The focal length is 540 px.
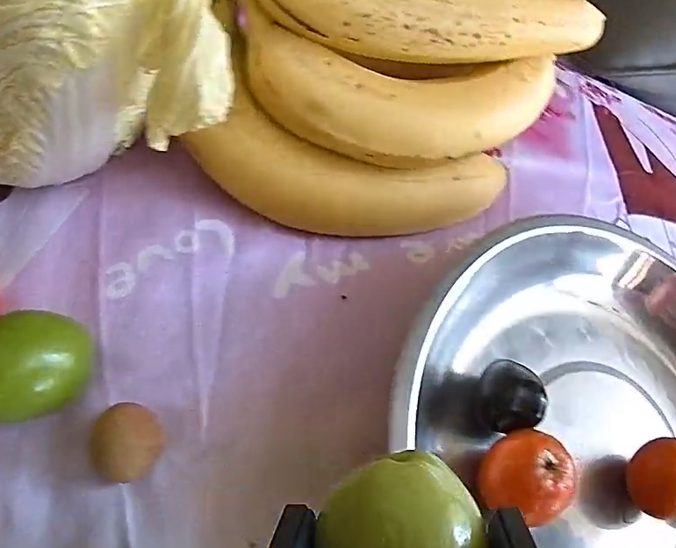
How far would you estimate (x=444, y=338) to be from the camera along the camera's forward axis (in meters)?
0.20

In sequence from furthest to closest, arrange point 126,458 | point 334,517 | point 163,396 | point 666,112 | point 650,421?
point 666,112 > point 650,421 > point 163,396 > point 126,458 > point 334,517

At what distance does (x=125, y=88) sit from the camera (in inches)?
6.56

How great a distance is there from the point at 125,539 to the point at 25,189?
0.15m

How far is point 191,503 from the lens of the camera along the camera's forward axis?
0.16 m

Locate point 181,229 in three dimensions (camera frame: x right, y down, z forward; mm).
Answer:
(-63, -20, 212)

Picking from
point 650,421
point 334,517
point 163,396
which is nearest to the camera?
point 334,517

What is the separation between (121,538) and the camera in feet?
0.49

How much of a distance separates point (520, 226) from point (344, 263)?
7.6 centimetres

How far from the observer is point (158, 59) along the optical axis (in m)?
0.15

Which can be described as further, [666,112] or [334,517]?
[666,112]

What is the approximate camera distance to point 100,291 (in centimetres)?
19.1

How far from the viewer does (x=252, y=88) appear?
20.0cm

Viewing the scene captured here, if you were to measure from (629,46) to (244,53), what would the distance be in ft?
1.21

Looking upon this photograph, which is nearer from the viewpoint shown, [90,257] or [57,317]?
[57,317]

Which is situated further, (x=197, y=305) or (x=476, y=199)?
(x=476, y=199)

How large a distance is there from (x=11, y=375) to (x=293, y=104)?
0.438 feet

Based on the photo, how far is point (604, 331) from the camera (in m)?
0.25

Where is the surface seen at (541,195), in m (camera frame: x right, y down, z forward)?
(0.114, -0.048, 0.291)

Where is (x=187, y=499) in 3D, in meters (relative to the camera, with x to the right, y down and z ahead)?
(-0.051, 0.072, 0.162)

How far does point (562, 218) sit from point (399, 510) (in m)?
0.18

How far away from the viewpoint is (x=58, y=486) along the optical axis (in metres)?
0.15

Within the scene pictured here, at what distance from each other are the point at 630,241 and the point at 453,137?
10.6 cm
